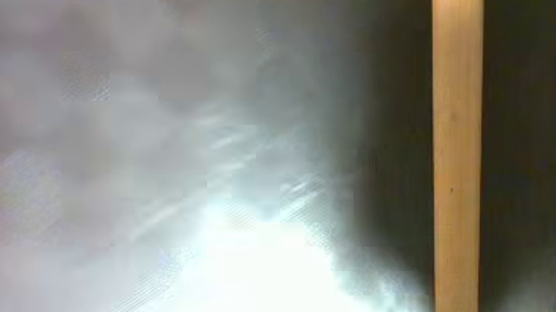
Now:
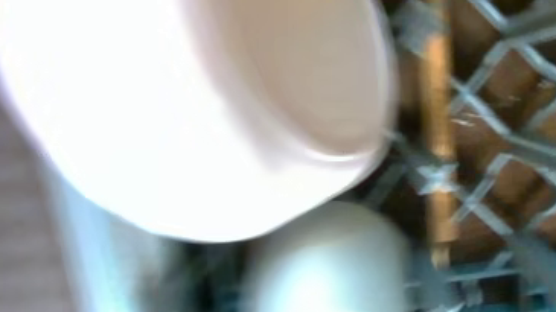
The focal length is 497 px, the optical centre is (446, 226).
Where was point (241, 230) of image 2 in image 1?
out of view
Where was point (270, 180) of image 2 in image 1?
out of view
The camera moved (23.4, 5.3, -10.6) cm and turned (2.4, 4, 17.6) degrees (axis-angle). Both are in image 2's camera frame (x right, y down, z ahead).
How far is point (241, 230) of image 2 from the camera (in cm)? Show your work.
Match in image 1: out of view, so can't triangulate
Estimated depth ≈ 15.8 cm
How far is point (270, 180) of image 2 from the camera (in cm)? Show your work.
Match in image 1: out of view, so can't triangulate
Estimated depth ≈ 14.1 cm
